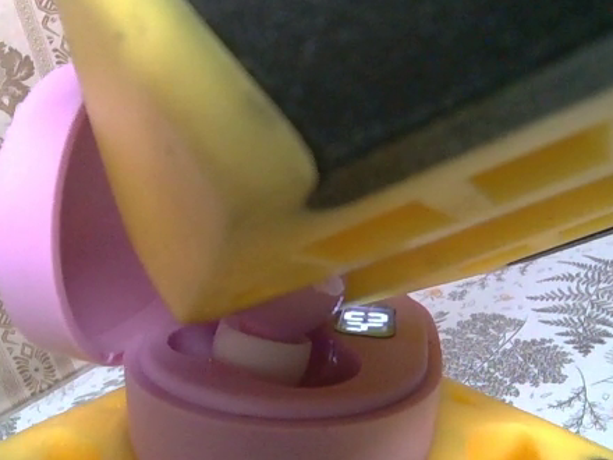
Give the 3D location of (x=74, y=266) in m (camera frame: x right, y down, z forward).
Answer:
(-0.031, 0.005, 0.072)

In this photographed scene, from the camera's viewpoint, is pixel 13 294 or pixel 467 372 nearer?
pixel 13 294

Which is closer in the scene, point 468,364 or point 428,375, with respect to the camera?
point 428,375

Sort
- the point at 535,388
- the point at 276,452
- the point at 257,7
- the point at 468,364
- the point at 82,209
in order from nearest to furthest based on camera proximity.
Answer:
the point at 257,7
the point at 276,452
the point at 82,209
the point at 535,388
the point at 468,364

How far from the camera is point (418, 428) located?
0.193 ft

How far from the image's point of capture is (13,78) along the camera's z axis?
0.480 metres

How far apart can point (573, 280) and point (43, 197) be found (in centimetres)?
56.0

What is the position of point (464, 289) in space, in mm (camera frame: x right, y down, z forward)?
(158, 59, 554)

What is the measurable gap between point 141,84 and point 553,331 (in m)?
0.505

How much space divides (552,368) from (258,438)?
440 mm

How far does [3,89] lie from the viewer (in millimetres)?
477

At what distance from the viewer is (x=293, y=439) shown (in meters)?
0.052

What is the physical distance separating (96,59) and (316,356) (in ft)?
0.150

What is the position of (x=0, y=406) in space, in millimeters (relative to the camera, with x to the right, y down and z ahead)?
(-305, 176, 529)

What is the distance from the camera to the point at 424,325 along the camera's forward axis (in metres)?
0.077

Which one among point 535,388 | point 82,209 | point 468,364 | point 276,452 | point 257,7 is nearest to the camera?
point 257,7

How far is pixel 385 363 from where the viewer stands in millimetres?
63

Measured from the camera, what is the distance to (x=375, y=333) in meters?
0.072

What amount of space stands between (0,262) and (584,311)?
20.46 inches

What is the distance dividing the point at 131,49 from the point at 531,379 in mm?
457

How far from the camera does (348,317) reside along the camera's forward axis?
77 mm

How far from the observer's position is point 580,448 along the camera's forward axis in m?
0.065

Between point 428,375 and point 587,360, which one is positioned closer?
point 428,375
